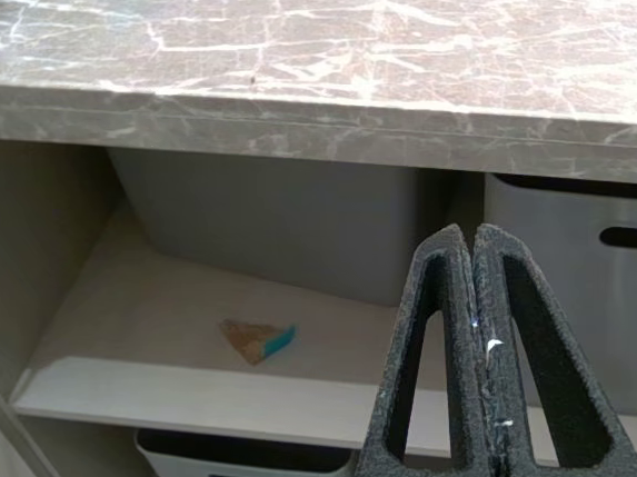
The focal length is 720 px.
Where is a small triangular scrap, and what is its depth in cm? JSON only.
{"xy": [257, 341], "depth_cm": 78.0}
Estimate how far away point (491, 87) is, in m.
0.356
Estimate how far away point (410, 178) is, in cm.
65.9
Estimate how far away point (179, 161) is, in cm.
71.2
